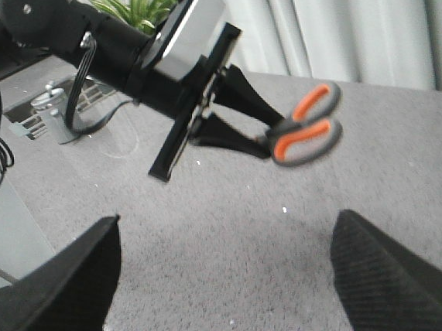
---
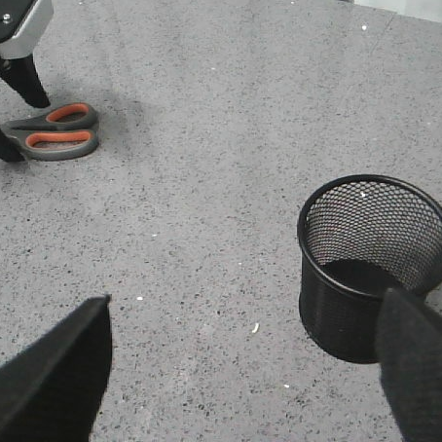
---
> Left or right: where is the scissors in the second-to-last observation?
right
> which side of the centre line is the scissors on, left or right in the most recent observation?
left
